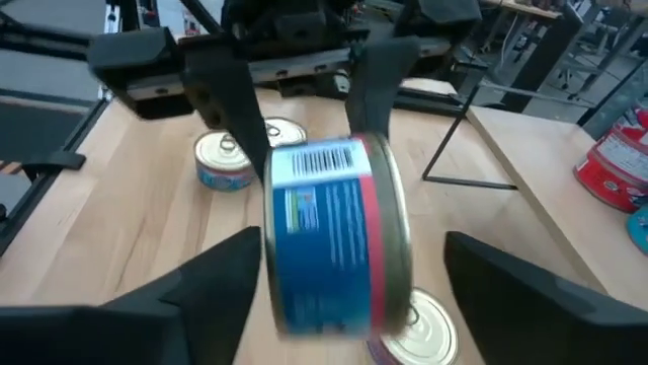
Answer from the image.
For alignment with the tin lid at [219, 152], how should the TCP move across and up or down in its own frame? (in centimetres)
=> Left 15.2 cm, down 5.6 cm
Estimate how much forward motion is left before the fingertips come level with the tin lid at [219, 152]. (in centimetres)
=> 32.4 cm
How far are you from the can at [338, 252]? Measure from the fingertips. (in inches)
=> 0.4 in
